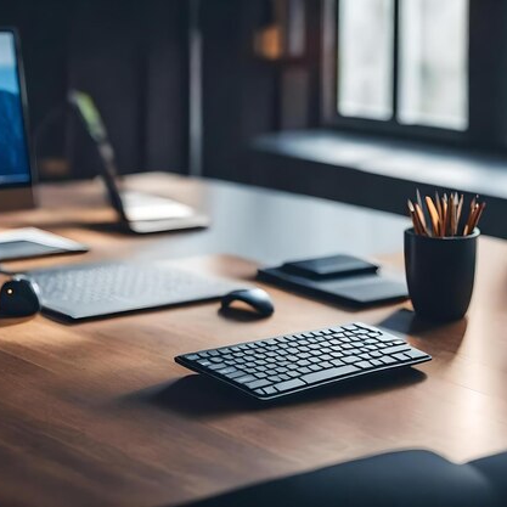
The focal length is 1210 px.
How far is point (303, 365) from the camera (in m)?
1.682
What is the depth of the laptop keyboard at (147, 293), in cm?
219.5
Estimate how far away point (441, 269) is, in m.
1.964
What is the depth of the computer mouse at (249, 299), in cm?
202.0
